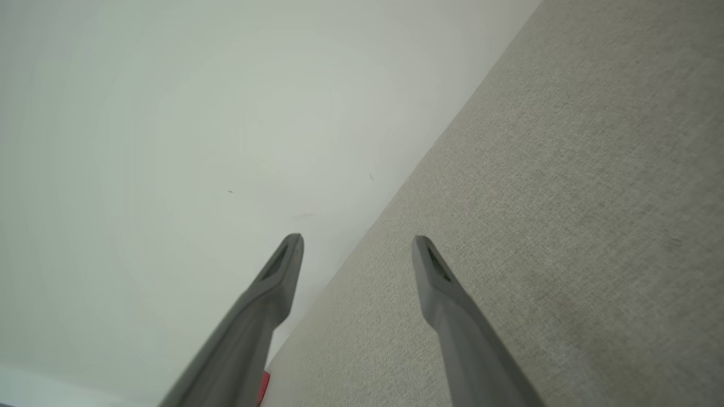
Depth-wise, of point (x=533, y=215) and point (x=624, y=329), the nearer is point (x=624, y=329).
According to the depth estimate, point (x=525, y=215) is 0.19 m from the camera.
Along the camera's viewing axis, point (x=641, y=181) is 0.14 m out.
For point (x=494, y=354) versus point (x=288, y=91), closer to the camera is point (x=494, y=354).
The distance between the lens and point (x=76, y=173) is 0.57 m.
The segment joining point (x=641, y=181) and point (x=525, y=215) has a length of 0.06 m.
